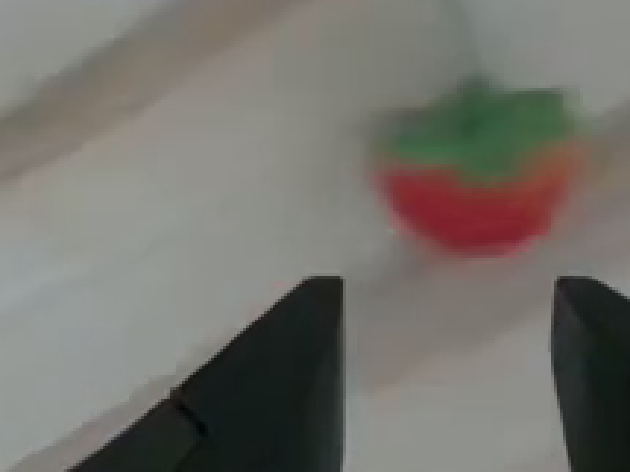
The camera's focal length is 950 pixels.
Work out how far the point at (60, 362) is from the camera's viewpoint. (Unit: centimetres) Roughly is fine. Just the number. 15
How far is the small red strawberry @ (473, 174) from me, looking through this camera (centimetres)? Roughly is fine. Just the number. 14
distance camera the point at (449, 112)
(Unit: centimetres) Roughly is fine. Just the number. 14
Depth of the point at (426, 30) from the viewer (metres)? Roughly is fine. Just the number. 0.14
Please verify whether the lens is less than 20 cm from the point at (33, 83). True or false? True.
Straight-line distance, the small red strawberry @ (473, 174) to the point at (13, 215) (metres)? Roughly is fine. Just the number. 0.07
